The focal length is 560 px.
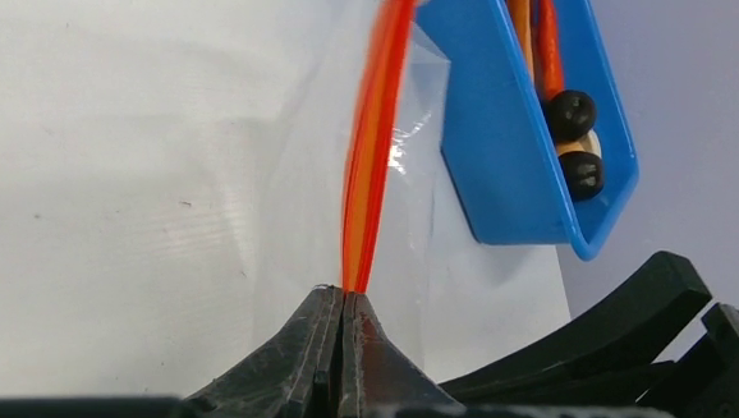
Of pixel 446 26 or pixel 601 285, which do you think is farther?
pixel 601 285

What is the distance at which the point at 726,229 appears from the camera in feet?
2.40

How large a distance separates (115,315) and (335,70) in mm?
289

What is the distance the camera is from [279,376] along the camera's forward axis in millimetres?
86

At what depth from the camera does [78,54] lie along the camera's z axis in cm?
32.8

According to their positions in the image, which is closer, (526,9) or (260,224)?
(260,224)

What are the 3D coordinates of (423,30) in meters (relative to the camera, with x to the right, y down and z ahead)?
(0.056, -0.185, 0.585)

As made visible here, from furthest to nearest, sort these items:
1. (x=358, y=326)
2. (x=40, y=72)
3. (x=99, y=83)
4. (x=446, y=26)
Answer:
(x=446, y=26), (x=99, y=83), (x=40, y=72), (x=358, y=326)

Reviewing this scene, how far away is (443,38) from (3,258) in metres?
0.44

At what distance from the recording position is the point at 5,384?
262mm

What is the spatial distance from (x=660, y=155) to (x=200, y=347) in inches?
27.07

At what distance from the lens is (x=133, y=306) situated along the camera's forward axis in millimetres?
319

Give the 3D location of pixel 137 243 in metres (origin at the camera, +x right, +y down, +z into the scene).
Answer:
(-0.140, 0.021, 0.330)

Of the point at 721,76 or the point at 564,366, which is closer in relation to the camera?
the point at 564,366

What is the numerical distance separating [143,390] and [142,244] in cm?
8.6

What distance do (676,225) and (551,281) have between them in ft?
0.61

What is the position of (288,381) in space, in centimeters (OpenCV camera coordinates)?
(-1.3, 2.7, 8.4)

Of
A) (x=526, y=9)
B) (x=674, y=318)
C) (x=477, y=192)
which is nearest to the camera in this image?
(x=674, y=318)

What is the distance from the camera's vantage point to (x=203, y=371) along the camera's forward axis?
34.5 centimetres

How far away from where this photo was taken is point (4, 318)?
0.27 meters

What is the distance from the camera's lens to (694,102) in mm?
747

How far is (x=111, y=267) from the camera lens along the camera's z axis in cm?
31.5

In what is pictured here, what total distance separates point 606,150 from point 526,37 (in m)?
0.21
